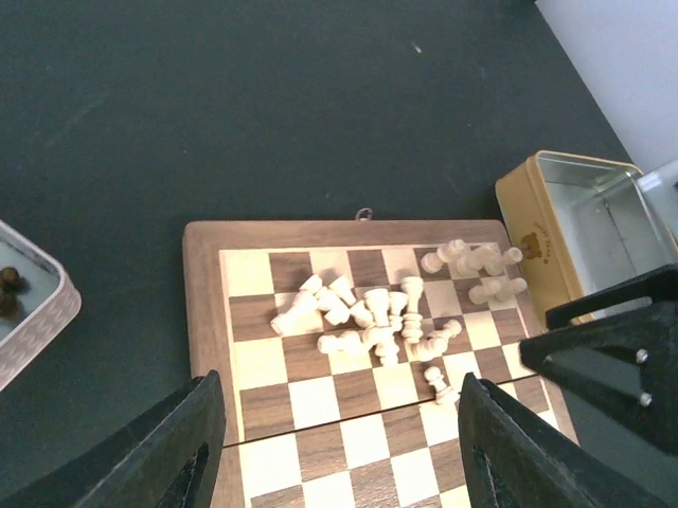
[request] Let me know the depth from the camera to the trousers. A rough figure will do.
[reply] not in the image
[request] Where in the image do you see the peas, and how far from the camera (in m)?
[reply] no peas in this image
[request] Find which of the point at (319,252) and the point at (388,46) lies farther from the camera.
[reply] the point at (388,46)
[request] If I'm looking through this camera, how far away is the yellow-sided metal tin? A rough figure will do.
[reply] ~0.48 metres
